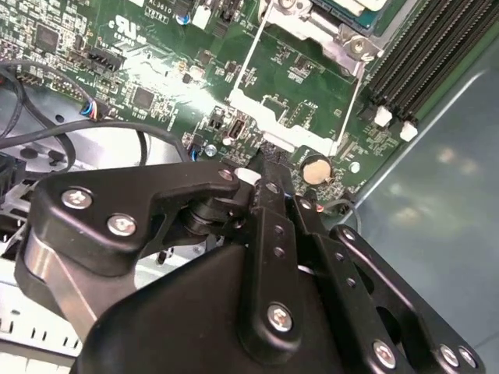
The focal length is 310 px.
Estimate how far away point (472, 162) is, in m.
0.19
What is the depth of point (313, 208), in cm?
12.9
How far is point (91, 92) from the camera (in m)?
0.19
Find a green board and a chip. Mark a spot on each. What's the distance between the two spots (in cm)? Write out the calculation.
Green board: pixel (309, 95), depth ≈ 18.9 cm
Chip: pixel (47, 38), depth ≈ 17.0 cm
Gap across the image ≈ 15.1 cm
Depth gap = 18.9 − 17.0 = 1.9 cm
Straight-line distance = √(gap across the image² + depth gap²) = √(15.1² + 1.9²) = 15.2 cm
